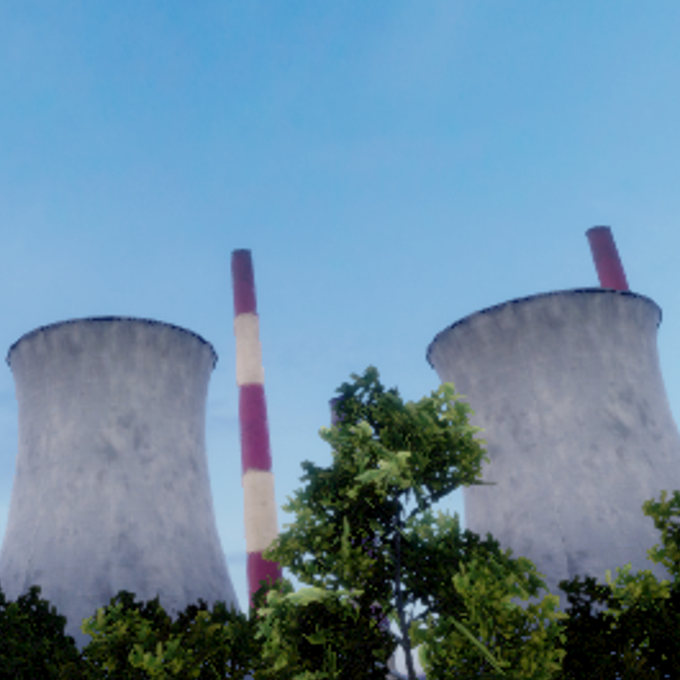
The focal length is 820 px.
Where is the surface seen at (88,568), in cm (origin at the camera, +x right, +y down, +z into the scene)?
(-2364, 2200, 7280)

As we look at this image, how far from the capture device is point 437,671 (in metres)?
13.4

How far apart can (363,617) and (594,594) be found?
548 cm

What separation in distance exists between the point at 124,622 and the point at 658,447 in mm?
81154

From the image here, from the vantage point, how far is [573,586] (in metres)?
17.2

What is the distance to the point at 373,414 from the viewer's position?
16150 millimetres

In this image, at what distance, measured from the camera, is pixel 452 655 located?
1369cm

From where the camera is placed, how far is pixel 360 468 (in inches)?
616

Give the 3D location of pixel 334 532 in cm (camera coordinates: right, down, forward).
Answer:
(-24, 343, 1432)

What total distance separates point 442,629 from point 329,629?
1.92m

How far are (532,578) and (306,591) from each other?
412 centimetres

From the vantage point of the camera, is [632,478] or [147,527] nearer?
[147,527]

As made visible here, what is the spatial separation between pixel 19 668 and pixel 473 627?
29.0 feet

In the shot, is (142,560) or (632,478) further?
(632,478)

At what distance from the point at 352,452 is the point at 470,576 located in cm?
351

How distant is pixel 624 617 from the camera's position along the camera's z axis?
1676 cm

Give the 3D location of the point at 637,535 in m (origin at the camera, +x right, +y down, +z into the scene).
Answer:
(25.29, 18.31, 81.49)

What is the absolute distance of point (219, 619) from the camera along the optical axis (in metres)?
15.5

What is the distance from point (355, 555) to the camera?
49.2ft

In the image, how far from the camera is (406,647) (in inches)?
583
